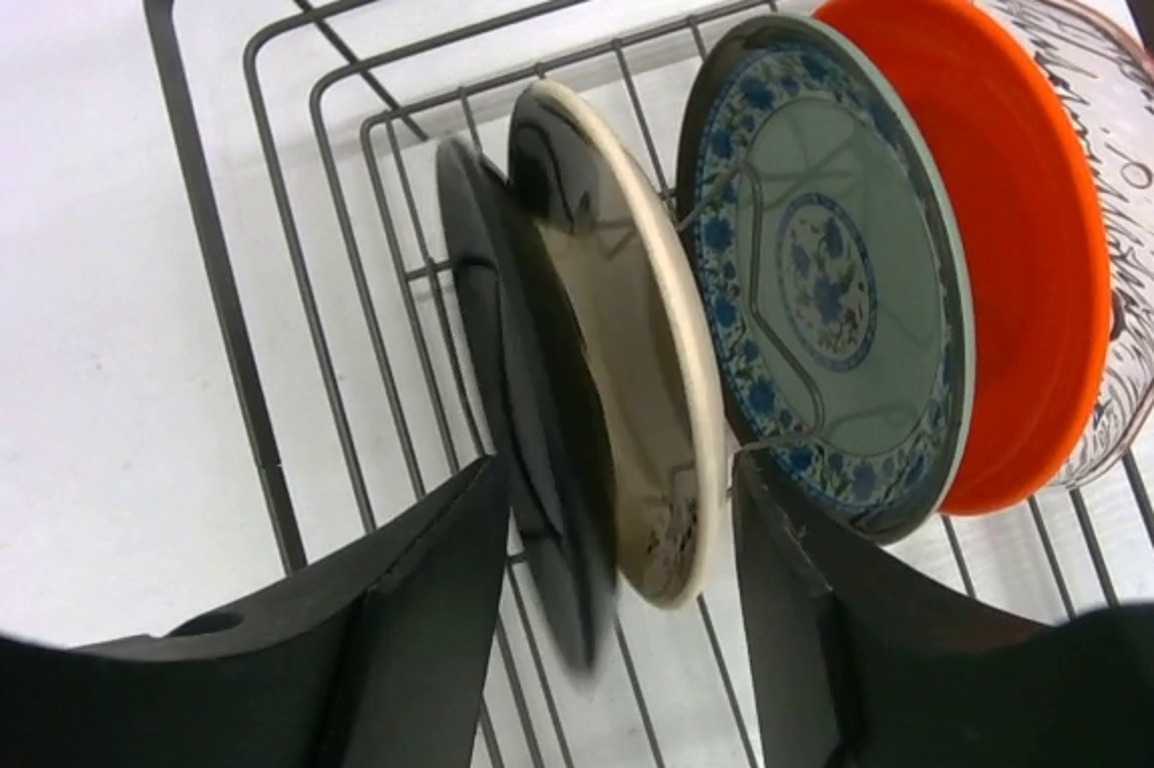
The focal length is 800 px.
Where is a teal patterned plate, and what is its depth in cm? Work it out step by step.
Position in the image: (815, 212)
Opposite edges: (765, 17), (897, 537)
Apparent span = √((897 - 765)² + (537 - 17)²) = 536 px
Physical span ≈ 14.0 cm
Depth = focal length · physical span / apparent span = 800 · 14.0 / 536 = 20.9 cm
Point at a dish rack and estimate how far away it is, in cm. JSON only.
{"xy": [372, 31], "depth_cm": 32.4}
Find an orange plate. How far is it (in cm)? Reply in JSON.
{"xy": [998, 131], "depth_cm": 18.2}
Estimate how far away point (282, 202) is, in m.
0.256
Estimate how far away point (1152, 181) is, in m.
0.166
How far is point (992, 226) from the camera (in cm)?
19.3
